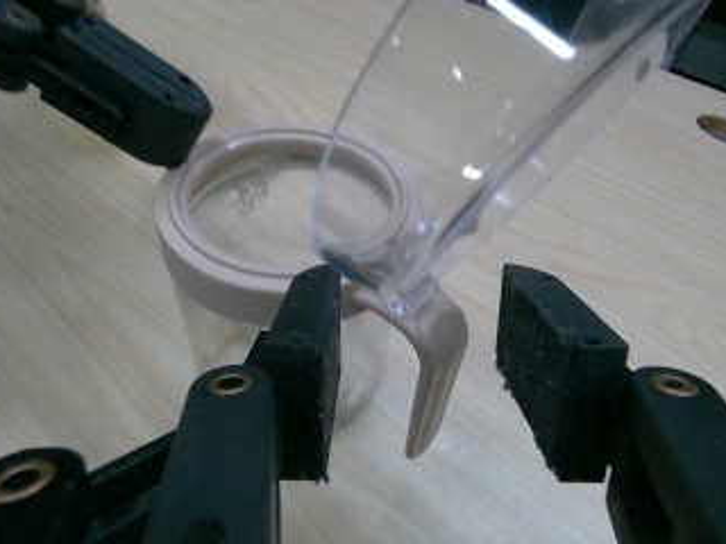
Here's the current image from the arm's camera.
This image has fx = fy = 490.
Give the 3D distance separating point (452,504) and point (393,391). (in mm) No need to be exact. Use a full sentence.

The 3D distance between point (452,504) and point (393,391) comes to 51 millimetres.

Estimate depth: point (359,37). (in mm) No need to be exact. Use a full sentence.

From the lens, point (359,37) is about 461 millimetres away.

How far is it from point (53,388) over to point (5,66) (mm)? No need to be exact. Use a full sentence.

A straight line from point (53,388) to point (5,66) would be 128 millimetres long.

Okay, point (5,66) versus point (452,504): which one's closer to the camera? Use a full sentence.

Looking at point (5,66) and point (452,504), the camera sits closer to point (5,66).

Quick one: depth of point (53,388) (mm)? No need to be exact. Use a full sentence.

Along the camera's viewing axis, point (53,388) is 199 millimetres out.

